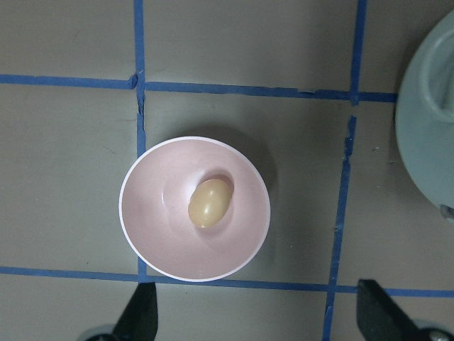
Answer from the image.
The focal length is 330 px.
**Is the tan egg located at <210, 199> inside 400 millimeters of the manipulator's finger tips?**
Yes

